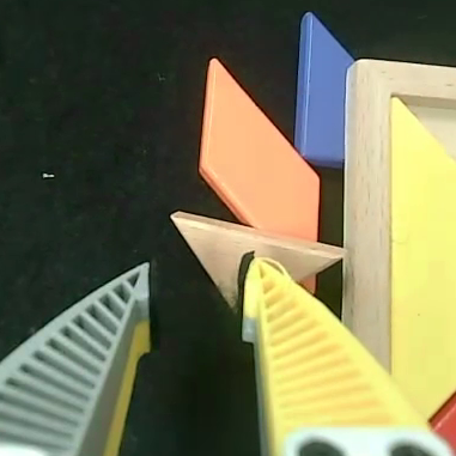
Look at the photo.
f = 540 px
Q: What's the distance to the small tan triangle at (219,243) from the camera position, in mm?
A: It's about 149 mm away.
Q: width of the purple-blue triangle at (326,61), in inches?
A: 0.6 in
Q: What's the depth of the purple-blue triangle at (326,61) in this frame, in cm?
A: 16.9 cm.
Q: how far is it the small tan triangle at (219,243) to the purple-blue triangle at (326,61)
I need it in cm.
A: roughly 6.7 cm
